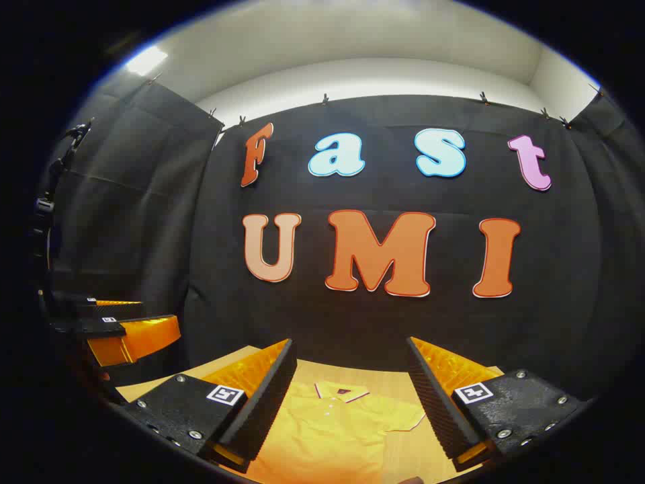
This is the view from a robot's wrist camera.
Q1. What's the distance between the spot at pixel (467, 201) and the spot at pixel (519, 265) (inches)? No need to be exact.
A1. about 13 inches

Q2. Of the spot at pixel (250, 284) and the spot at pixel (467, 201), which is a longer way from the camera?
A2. the spot at pixel (250, 284)

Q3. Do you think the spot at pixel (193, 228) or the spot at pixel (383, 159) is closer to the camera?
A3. the spot at pixel (383, 159)

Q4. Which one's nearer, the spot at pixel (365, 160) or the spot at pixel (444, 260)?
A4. the spot at pixel (444, 260)

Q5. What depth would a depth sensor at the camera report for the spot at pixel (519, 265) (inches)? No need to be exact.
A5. about 20 inches

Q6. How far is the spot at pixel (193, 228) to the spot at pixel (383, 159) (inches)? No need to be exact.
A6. about 36 inches

